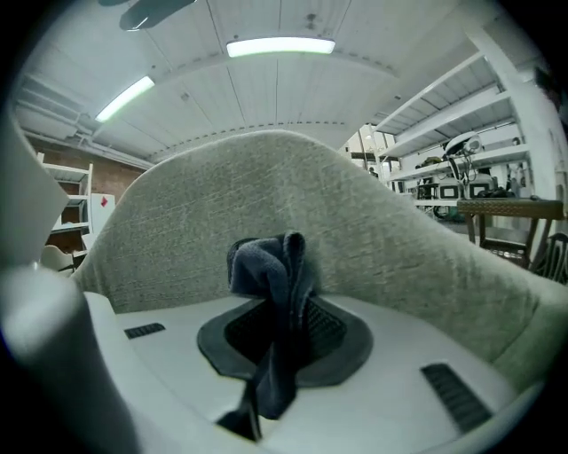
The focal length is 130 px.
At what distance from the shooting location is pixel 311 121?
2.867 metres

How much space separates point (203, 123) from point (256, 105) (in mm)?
1257

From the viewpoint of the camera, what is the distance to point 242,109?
2.167 metres

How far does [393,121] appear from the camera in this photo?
52.86 inches

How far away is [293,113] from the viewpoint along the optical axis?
8.333 ft

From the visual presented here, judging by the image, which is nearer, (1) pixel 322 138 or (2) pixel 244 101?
(2) pixel 244 101

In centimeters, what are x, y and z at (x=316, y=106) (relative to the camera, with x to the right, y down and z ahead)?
(63.0, -254.5, 233.0)

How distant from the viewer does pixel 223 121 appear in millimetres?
2414

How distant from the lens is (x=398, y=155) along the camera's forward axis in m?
1.700

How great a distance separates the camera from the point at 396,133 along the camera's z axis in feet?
5.510

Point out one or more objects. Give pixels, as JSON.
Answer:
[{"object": "cloth", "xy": [272, 265]}]

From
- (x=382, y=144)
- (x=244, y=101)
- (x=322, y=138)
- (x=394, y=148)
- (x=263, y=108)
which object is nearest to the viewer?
(x=394, y=148)

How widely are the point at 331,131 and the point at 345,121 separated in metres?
0.469

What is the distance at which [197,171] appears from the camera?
14.7cm

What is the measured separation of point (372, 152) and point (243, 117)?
5.616 meters

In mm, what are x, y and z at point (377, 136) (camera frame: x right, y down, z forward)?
(4266, -4112, 4967)

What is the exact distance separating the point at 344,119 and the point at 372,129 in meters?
1.596

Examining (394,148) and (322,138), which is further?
(322,138)
